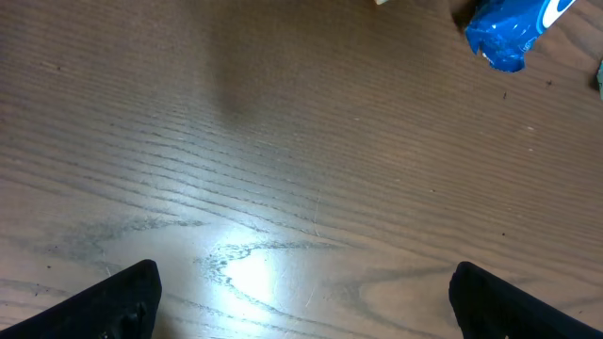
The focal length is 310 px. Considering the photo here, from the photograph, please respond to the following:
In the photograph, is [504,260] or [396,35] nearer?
[396,35]

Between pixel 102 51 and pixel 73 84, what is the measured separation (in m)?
0.027

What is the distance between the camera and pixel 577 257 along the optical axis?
0.292m

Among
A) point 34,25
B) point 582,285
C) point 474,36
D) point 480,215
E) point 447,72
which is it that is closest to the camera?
point 34,25

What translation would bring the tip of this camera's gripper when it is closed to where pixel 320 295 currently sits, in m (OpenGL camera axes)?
(0.015, -0.070, -0.158)

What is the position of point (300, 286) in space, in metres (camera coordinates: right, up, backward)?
(-0.003, -0.094, -0.247)

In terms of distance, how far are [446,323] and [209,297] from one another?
21.7 cm

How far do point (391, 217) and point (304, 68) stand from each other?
134 mm

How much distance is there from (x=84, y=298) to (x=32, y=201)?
178 millimetres

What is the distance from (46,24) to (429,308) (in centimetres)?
35.0

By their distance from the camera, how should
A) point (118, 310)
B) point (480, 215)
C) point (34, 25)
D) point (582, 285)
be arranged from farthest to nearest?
1. point (582, 285)
2. point (480, 215)
3. point (34, 25)
4. point (118, 310)

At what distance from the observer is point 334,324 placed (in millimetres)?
263

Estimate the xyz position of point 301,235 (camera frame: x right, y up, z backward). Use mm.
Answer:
(-2, -50, -235)

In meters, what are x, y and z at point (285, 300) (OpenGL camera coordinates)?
(-0.015, -0.106, -0.248)

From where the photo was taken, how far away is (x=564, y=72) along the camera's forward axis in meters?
0.238

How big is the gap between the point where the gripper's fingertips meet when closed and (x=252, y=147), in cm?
13.1

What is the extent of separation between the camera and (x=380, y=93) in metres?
0.217

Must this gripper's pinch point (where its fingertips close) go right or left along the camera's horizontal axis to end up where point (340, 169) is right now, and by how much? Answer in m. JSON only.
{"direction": "right", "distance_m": 0.028}

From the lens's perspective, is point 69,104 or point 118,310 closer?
point 118,310

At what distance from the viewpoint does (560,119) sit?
248mm

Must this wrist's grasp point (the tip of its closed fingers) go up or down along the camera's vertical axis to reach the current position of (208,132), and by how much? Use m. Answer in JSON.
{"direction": "up", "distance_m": 0.059}

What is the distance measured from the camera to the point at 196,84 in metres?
0.194

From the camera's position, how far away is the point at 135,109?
0.192m

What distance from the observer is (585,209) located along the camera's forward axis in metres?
0.279

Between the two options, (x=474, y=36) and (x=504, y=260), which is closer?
(x=474, y=36)

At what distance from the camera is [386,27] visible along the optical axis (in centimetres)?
20.6

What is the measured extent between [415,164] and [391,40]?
93 mm
